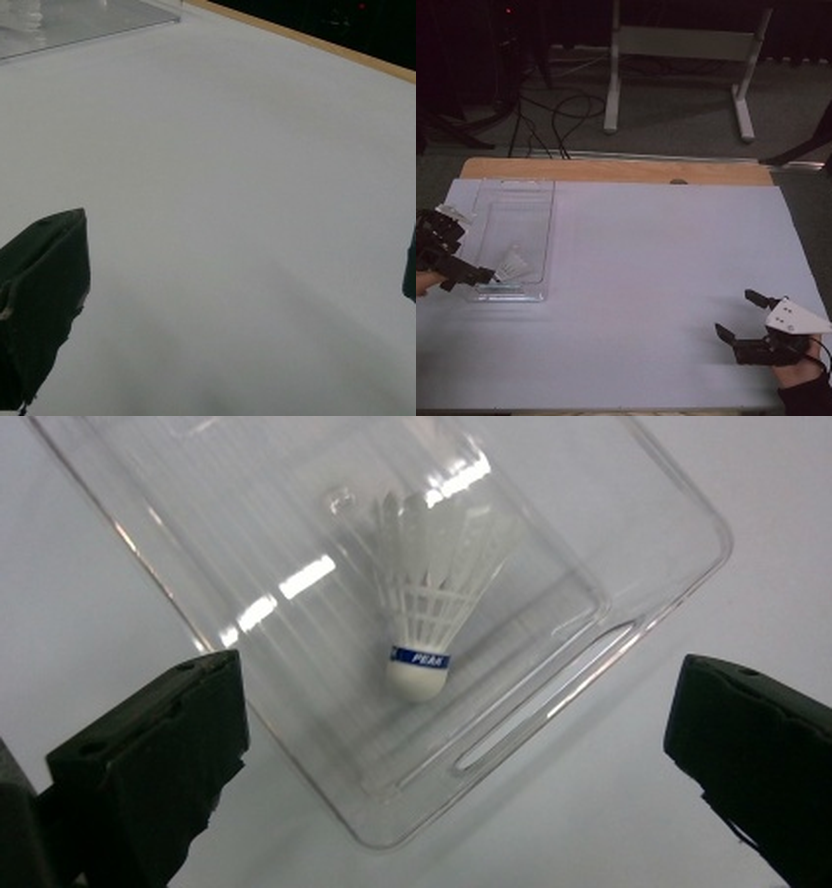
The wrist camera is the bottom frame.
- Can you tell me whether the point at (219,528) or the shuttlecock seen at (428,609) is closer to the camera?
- the shuttlecock seen at (428,609)
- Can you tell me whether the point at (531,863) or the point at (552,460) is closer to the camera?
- the point at (531,863)
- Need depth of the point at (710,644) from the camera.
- ~21.8 centimetres
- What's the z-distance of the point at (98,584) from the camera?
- ~19.5 centimetres
